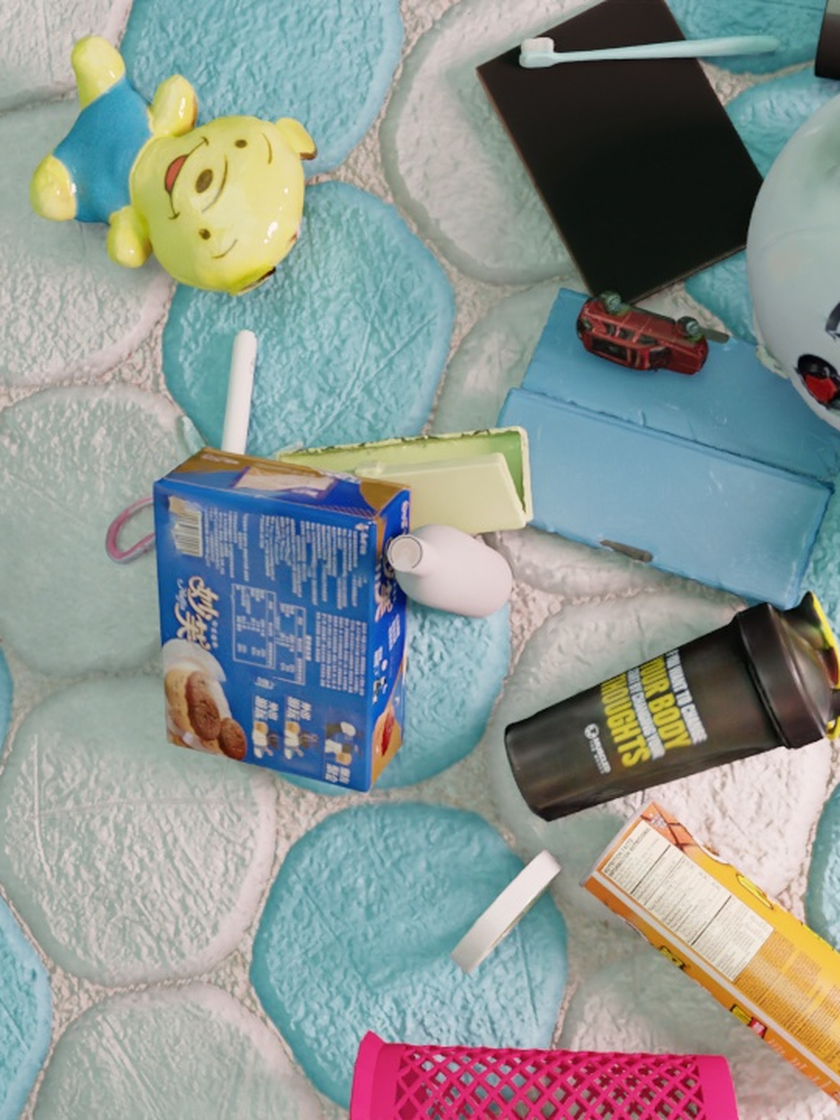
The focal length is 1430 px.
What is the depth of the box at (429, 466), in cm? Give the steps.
Edges: (279, 458), (526, 433)
Actual span across the line of sight: about 17.0 cm
Span in the image = sqrt((526 - 279)^2 + (458 - 433)^2) = 248 px
Depth = focal length * actual span / span in the image = 1430 * 17.0 / 248 = 98.0 cm
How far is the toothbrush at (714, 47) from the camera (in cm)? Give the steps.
Edges: (519, 51), (775, 51)
Actual span across the line of sight: about 17.9 cm
Span in the image = 775 - 519 = 256 px
Depth = focal length * actual span / span in the image = 1430 * 17.9 / 256 = 100.0 cm
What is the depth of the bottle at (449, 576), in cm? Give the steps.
Edges: (386, 551), (512, 587)
Actual span across the line of sight: about 8.4 cm
Span in the image = sqrt((512 - 386)^2 + (587 - 551)^2) = 131 px
Depth = focal length * actual span / span in the image = 1430 * 8.4 / 131 = 91.7 cm
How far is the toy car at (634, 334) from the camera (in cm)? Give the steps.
Edges: (577, 316), (706, 358)
Actual span across the line of sight: about 9.1 cm
Span in the image = sqrt((706 - 577)^2 + (358 - 316)^2) = 136 px
Depth = focal length * actual span / span in the image = 1430 * 9.1 / 136 = 95.7 cm
